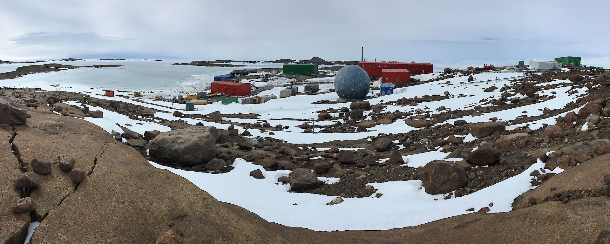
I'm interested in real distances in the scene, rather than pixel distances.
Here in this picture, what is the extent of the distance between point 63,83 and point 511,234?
163 ft

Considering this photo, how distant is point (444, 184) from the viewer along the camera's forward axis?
802 cm

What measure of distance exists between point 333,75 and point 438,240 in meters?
73.1

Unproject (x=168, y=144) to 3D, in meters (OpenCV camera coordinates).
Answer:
(-3.98, 0.64, 10.56)

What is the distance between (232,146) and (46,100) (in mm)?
7911

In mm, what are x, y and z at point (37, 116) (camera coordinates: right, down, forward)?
(-5814, -121, 7887)

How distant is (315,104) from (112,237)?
83.2 feet

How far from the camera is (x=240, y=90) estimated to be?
46844 millimetres

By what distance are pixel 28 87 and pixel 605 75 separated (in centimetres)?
4275

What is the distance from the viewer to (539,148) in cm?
895

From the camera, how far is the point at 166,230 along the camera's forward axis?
14.2ft

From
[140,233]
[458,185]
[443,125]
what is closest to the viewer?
[140,233]

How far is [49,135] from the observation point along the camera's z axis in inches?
258

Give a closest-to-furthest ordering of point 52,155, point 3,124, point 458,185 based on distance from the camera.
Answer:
point 52,155, point 3,124, point 458,185

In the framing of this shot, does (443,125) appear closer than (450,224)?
No

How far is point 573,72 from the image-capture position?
28.4 meters

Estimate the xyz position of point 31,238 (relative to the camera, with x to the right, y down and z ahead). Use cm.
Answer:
(-286, 121, 379)

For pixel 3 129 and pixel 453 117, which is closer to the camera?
pixel 3 129

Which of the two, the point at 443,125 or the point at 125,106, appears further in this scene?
the point at 125,106

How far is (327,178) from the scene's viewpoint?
1020 centimetres

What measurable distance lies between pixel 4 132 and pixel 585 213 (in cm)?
873

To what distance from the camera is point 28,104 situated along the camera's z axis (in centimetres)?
1047

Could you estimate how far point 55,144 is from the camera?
5.82 m
